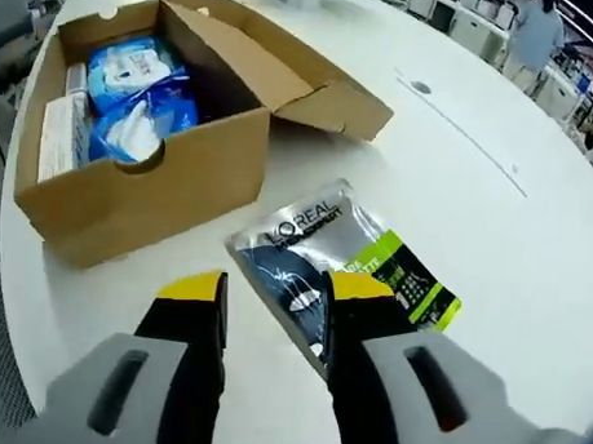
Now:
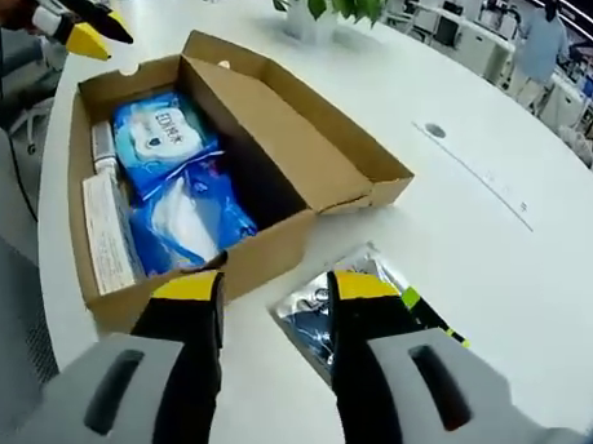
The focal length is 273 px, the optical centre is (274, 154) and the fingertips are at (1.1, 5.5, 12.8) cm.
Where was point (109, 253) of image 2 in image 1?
[55, 159]
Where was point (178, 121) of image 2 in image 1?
[151, 59]
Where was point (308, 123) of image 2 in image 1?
[288, 69]
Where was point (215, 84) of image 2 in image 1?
[189, 20]
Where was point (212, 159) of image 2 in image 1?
[178, 86]
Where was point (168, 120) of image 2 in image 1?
[141, 58]
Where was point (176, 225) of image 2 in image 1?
[131, 142]
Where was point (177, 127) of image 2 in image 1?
[149, 63]
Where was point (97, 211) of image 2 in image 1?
[54, 127]
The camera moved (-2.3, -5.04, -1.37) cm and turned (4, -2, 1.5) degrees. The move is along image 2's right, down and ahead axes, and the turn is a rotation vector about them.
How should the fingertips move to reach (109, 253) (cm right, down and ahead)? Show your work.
Match in image 1: (55, 159)
Lens distortion: too large to triangulate
Estimated depth ≈ 15.5 cm
Right of the camera ≈ -11.4 cm
Down from the camera ≈ 6.9 cm
From the fingertips = (right, down, depth) − fingertips = (-11.4, 6.9, 15.5) − (1.1, 5.5, 12.8) = (-12.5, 1.4, 2.7) cm
If I closed now, would that point be between the fingertips? no
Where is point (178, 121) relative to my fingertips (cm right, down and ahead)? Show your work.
Match in image 1: (151, 59)
Lens distortion: too large to triangulate
Estimated depth ≈ 31.7 cm
Right of the camera ≈ -11.6 cm
Down from the camera ≈ -3.9 cm
From the fingertips = (right, down, depth) − fingertips = (-11.6, -3.9, 31.7) − (1.1, 5.5, 12.8) = (-12.7, -9.4, 18.9) cm
If I closed now, would that point be between the fingertips? no
